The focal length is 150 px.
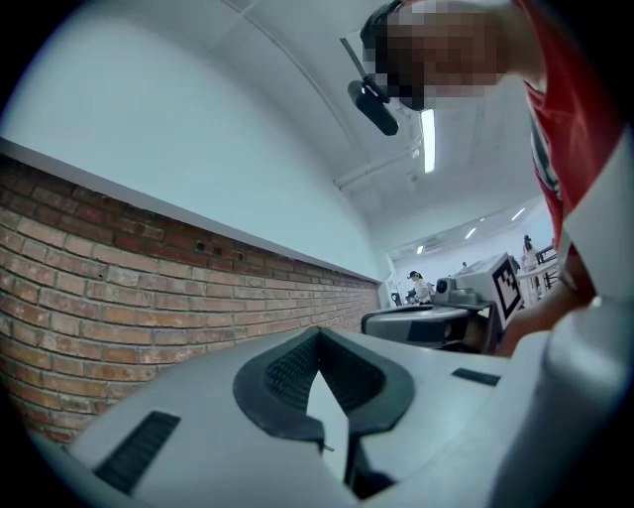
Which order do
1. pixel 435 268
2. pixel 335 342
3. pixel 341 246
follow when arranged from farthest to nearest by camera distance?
1. pixel 435 268
2. pixel 341 246
3. pixel 335 342

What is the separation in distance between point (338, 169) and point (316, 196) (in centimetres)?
143.1

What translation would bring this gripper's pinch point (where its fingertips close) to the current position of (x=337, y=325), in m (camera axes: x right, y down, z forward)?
(0.175, 0.595, 1.162)

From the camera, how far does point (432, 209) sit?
9.643 feet

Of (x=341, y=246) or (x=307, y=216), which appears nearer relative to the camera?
(x=307, y=216)

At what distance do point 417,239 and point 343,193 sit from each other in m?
2.039

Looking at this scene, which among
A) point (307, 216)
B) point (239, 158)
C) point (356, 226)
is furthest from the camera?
point (356, 226)

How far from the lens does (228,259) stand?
63.1 centimetres

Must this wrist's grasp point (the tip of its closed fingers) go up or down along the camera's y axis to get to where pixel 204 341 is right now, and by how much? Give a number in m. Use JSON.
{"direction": "down", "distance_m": 0.271}

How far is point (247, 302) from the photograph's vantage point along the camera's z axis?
0.647 metres

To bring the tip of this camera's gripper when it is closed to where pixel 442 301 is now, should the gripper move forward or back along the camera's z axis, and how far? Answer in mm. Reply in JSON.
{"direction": "forward", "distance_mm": 39}

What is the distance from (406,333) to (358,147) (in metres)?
2.750

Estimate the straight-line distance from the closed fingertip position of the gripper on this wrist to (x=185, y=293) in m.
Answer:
0.594

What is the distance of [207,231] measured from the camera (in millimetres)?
574

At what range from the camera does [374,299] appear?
279.1 cm

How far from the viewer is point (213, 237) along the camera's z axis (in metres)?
0.593

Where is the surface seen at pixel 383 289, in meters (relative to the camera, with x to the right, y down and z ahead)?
(1.509, 0.791, 3.176)

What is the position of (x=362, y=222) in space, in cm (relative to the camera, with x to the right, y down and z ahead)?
(97.5, -68.2, 313.3)

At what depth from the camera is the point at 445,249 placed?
4.319 meters

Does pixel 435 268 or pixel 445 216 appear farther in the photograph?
pixel 435 268

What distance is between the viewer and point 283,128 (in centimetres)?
125.1

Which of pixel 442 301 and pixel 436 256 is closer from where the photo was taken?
pixel 442 301

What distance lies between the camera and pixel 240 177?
2.107 ft

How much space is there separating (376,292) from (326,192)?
2.419 meters

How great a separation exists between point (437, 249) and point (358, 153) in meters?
4.564

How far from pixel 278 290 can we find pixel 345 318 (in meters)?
0.911

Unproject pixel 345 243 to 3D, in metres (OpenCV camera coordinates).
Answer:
(0.319, -0.120, 1.673)
